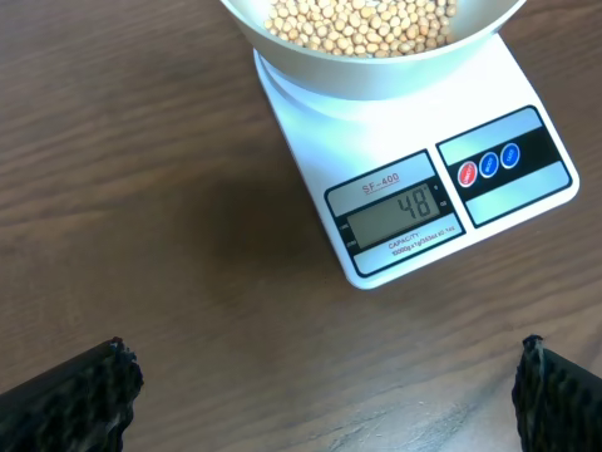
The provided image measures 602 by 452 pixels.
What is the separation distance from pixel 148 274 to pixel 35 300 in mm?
71

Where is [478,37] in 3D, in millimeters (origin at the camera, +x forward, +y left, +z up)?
(162, -73, 78)

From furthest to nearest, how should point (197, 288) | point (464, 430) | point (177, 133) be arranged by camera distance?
point (177, 133), point (197, 288), point (464, 430)

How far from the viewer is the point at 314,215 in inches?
10.05

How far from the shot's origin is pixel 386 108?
0.233 metres

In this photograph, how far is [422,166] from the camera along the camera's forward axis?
235 millimetres

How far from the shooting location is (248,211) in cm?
26.0

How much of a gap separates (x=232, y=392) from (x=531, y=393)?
0.180 meters

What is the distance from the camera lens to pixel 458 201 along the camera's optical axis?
231mm

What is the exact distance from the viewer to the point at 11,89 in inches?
11.75

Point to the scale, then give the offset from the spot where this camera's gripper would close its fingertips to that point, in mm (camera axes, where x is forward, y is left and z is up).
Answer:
(428, 163), offset (140, -69, 70)

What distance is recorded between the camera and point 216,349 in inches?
9.49

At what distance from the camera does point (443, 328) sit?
0.231 meters

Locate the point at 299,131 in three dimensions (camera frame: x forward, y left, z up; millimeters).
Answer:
(245, 1, 57)

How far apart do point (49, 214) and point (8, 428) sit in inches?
9.51

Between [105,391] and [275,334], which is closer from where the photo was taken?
[105,391]

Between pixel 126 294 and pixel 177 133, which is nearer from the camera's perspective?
pixel 126 294

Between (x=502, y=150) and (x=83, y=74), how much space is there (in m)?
0.286
